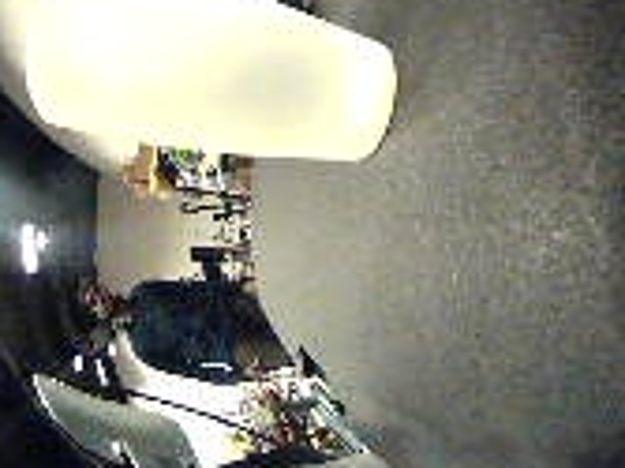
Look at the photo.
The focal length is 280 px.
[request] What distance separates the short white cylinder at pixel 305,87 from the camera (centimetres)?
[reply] about 11.7 centimetres
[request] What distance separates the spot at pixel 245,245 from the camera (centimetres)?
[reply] about 588.3 centimetres
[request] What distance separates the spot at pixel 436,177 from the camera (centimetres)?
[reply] about 10.9 centimetres
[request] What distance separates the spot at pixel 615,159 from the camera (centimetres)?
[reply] about 4.2 centimetres
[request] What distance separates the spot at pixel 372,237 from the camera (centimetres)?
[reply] about 16.7 centimetres
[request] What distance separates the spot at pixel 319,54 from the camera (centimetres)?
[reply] about 11.3 centimetres
